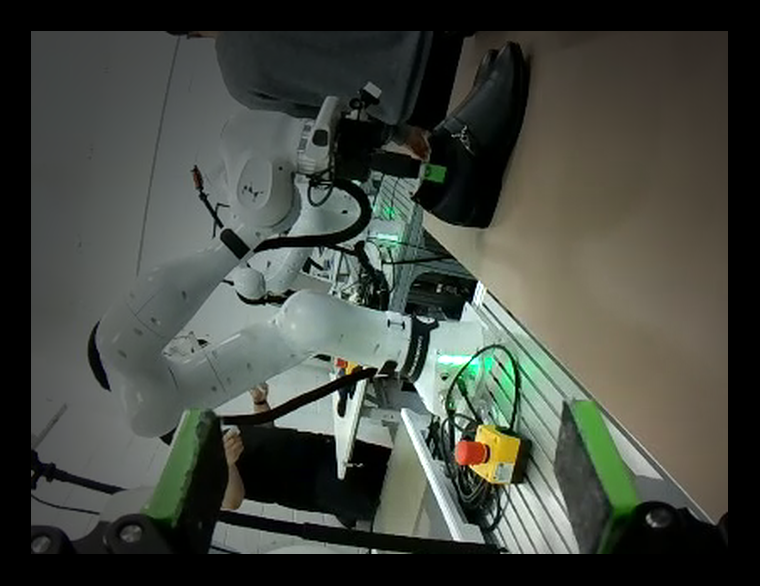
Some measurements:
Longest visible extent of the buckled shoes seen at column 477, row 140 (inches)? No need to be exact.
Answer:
11 inches
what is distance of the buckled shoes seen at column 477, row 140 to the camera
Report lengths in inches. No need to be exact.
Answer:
32 inches
